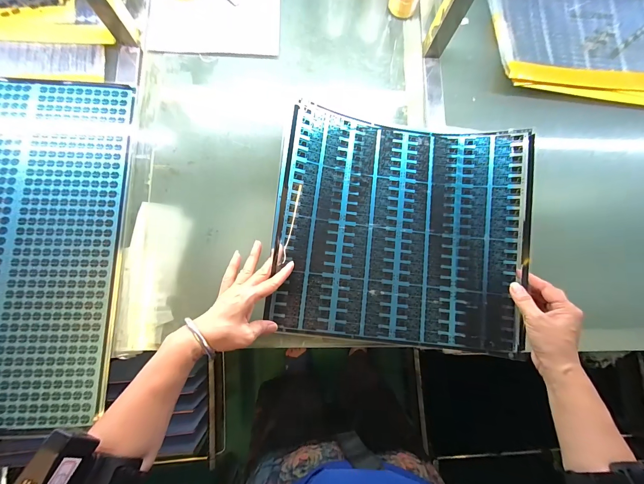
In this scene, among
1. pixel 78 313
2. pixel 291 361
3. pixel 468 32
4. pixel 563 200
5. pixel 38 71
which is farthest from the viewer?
pixel 291 361

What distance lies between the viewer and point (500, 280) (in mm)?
421

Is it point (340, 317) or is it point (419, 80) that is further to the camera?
point (419, 80)

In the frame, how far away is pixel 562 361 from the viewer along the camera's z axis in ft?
1.09

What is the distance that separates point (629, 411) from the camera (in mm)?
1252

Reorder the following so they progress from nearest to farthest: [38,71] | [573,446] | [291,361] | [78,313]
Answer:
1. [573,446]
2. [78,313]
3. [38,71]
4. [291,361]

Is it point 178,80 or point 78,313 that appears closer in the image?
point 78,313

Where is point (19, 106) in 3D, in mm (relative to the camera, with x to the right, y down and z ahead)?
(-463, -207, 425)

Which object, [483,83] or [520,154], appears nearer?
[520,154]

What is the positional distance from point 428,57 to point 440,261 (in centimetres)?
36.2

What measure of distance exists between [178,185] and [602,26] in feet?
2.73

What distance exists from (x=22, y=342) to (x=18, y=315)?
0.04 metres

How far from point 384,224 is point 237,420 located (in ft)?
3.49

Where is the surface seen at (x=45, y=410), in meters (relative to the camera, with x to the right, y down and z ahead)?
(-0.370, 0.226, 0.373)

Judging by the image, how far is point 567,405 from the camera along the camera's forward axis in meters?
0.32

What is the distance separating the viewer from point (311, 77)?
467mm

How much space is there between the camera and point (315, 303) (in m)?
0.41

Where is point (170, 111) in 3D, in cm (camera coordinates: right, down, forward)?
(-24.4, -21.1, 44.8)

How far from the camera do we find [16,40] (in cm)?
44.1

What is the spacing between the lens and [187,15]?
47.2cm

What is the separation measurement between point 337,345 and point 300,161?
0.28 metres

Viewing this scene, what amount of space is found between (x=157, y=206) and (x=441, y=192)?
44.9cm

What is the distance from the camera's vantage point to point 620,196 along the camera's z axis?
0.59 meters
